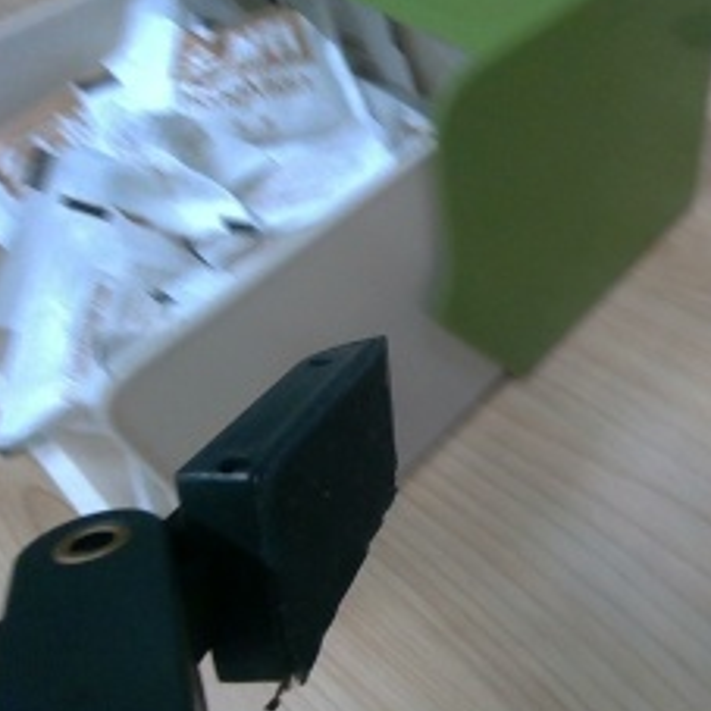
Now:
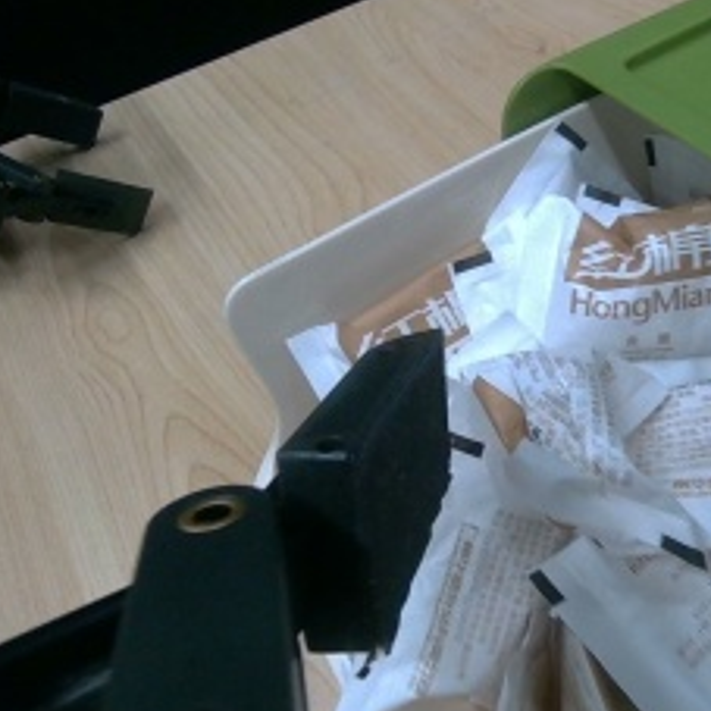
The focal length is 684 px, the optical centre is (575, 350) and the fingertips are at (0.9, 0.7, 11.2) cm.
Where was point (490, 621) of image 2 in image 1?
[132, 348]
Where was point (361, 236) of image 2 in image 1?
out of view
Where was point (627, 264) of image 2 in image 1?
[223, 64]
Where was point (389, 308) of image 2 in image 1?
[19, 123]
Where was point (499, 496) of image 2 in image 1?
[130, 251]
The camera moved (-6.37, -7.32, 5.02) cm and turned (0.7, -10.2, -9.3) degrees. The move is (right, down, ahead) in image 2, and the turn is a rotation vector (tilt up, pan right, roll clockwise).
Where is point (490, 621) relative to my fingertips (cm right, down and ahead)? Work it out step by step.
In image 1: (132, 348)
Lens distortion: small
Corrected for the turn = (132, 348) rotated by (-0.7, 10.2, 9.3) degrees = (293, 300)
Parallax in y = 300 - 621 = -321 px
Pixels from centre = 300 - 350 = -50 px
Depth = (focal length × move down - pixels from centre × move ahead) / parallax = (684 × (-7.32) - (-50) × 5.02) / (-321) = (-5006.88 - (-251)) / (-321) = -4755.88 / (-321) = 14.8 cm
Right of the camera = (x - centre x) × depth / focal length = (490 - 575) × 14.8 / 684 = -1.8 cm
Down from the camera = (y - centre y) × depth / focal length = (621 - 350) × 14.8 / 684 = 5.9 cm
From the fingertips = (right, down, depth) - fingertips = (-1.8, 5.9, 14.8) - (0.9, 0.7, 11.2) = (-2.7, 5.2, 3.6) cm
Between the fingers? no
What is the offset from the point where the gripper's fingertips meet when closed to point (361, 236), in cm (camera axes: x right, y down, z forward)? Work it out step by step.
In image 1: out of view, so can't triangulate
Estimated depth ≈ 16.1 cm
Right of the camera = (x - centre x) × depth / focal length = (361 - 575) × 16.1 / 684 = -5.0 cm
Down from the camera = (y - centre y) × depth / focal length = (236 - 350) × 16.1 / 684 = -2.7 cm
From the fingertips = (right, down, depth) - fingertips = (-5.0, -2.7, 16.1) - (0.9, 0.7, 11.2) = (-5.9, -3.4, 4.9) cm
Between the fingers? no
